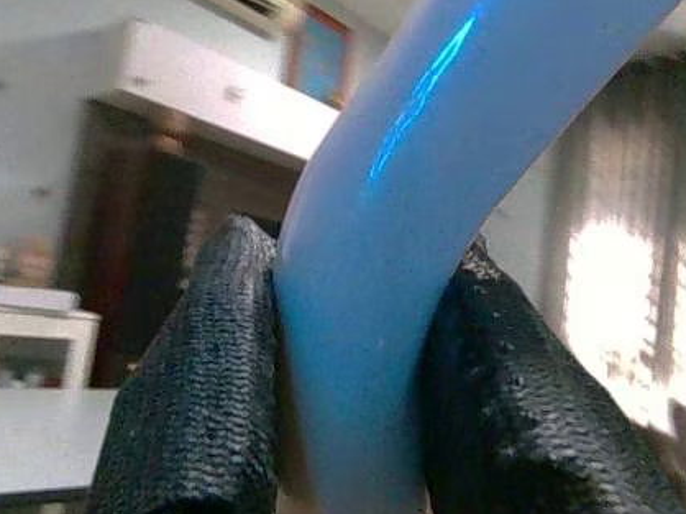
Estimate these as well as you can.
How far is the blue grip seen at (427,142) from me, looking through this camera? About 7.3cm.
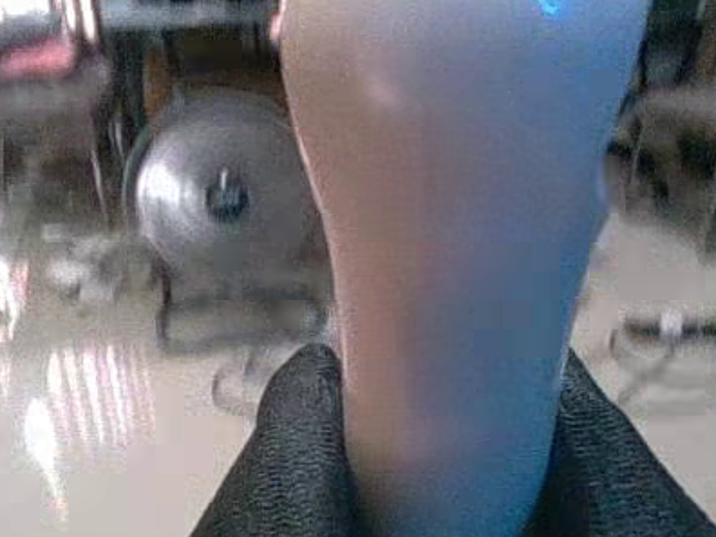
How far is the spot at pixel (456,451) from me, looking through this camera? About 6.2cm.
